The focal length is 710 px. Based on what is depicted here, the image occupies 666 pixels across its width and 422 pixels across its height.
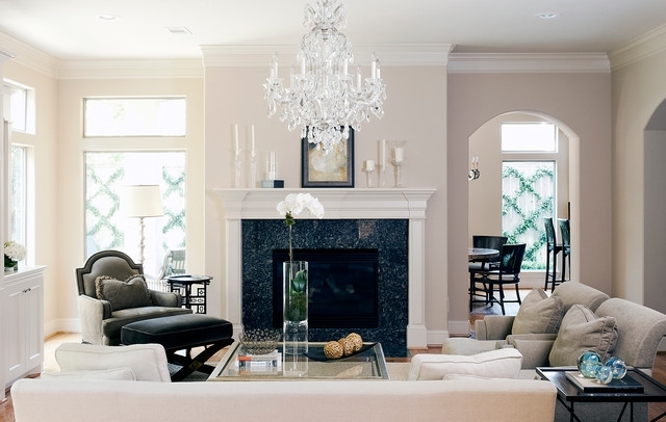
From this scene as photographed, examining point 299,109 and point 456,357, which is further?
point 299,109

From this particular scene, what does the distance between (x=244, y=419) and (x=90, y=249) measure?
5.45 m

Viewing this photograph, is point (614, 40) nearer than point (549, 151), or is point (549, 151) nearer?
point (614, 40)

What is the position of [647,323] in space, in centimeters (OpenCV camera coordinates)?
(155, 56, 347)

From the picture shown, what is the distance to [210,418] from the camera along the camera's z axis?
2.54 m

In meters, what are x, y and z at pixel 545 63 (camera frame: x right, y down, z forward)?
(2.12, -1.47, 7.02)

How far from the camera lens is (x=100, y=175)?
7.47 metres

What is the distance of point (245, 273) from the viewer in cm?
670

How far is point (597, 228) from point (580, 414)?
4.13 metres

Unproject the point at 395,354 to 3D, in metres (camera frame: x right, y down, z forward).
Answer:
(0.56, 1.29, 6.32)

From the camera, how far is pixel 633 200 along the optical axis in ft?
21.6

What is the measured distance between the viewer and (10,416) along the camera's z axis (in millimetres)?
4496

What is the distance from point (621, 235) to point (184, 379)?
4.32m

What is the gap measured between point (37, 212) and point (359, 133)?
3252 mm

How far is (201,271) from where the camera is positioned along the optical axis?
7.39 metres

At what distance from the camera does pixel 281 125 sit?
6.73 metres

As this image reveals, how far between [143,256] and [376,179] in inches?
96.2

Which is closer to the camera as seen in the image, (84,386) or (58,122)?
(84,386)

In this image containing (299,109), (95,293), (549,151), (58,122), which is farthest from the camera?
(549,151)

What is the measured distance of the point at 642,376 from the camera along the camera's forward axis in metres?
3.12

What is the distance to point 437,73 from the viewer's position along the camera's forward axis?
6.72 m

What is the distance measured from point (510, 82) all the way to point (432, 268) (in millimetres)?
2040

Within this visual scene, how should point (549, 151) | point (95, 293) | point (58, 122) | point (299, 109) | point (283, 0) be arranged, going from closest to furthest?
point (299, 109) → point (283, 0) → point (95, 293) → point (58, 122) → point (549, 151)
